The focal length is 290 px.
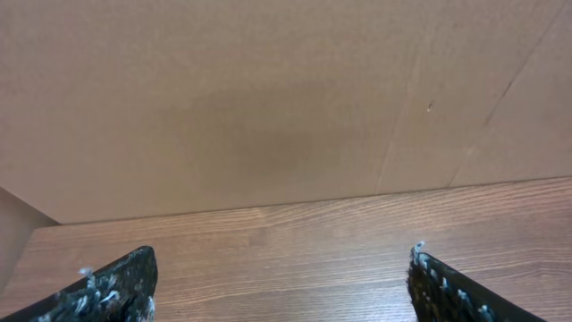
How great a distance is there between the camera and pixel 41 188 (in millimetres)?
518

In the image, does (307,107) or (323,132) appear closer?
(307,107)

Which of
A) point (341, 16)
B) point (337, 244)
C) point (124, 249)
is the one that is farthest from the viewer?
point (124, 249)

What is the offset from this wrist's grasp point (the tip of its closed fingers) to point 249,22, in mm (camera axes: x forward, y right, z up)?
(206, -38, 178)

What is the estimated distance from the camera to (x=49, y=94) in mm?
360

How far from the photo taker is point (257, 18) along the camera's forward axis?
29.8 cm

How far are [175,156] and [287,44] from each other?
25.7 cm

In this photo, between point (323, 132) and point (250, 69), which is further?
point (323, 132)

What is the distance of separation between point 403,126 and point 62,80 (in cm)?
45.6

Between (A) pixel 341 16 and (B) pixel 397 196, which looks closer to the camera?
(A) pixel 341 16

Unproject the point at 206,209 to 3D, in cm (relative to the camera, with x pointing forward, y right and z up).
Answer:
(60.1, -16.6, -10.0)

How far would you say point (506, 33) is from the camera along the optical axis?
0.325m

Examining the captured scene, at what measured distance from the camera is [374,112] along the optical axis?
410 millimetres

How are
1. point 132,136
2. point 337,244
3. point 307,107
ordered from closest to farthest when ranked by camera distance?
point 307,107, point 132,136, point 337,244

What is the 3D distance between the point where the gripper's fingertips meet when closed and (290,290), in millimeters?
442

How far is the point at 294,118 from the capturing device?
411 mm

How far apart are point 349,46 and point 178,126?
254 mm

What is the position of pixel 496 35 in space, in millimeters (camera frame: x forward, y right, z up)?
(326, 237, 143)

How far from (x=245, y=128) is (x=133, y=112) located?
15.1cm

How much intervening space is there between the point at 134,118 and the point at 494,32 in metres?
0.457

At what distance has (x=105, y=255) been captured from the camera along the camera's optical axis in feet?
1.866

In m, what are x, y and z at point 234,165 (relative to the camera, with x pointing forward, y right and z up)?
(0.489, -0.088, -0.006)

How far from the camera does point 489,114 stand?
16.72 inches

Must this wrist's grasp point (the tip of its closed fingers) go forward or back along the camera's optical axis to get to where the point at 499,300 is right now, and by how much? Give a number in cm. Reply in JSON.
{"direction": "back", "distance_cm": 3.1}

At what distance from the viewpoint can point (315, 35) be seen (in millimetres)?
316

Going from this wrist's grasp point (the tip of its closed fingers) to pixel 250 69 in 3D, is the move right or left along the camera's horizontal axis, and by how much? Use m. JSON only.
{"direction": "left", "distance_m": 0.043}

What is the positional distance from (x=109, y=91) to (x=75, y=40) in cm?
6.8
